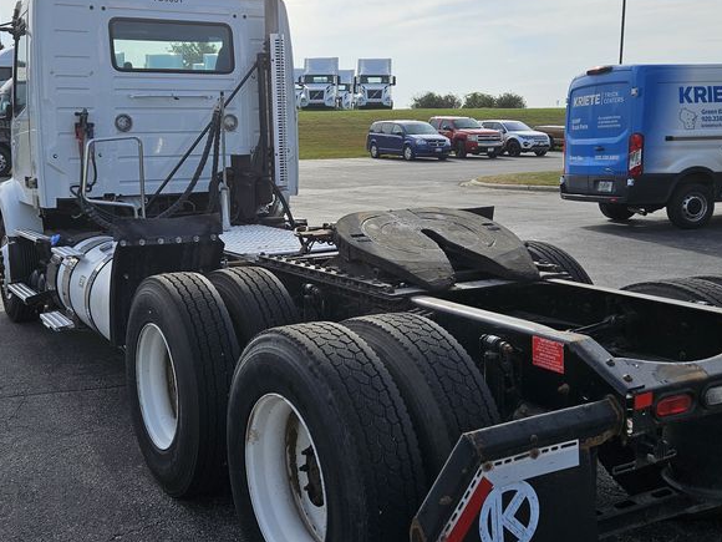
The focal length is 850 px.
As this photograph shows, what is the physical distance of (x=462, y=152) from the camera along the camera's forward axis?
115ft

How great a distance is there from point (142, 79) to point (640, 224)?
10068 mm

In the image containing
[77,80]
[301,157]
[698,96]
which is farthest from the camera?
[301,157]

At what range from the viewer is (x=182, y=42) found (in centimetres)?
635

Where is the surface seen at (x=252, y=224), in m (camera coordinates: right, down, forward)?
(-0.81, -0.34, 6.25)

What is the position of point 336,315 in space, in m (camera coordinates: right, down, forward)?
(-0.12, 0.21, 3.93)

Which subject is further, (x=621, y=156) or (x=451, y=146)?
(x=451, y=146)

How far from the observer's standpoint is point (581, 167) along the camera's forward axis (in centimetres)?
1401

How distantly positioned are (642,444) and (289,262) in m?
1.86

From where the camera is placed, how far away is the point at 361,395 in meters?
2.52

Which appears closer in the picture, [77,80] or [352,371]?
[352,371]

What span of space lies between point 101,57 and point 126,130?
1.82 ft

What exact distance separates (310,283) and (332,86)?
6901cm

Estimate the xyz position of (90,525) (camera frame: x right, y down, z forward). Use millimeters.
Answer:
(-1139, 1066, 3528)

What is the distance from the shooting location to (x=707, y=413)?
2602 millimetres

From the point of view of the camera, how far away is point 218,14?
21.1 ft

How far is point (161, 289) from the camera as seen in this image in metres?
3.96

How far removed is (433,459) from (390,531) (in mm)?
243

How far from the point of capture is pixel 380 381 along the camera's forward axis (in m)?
2.56

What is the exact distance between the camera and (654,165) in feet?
42.9

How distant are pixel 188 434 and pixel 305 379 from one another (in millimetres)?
1189

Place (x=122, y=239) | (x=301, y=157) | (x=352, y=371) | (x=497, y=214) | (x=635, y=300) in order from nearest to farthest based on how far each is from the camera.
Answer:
(x=352, y=371), (x=635, y=300), (x=122, y=239), (x=497, y=214), (x=301, y=157)

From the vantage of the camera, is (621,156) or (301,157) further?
(301,157)
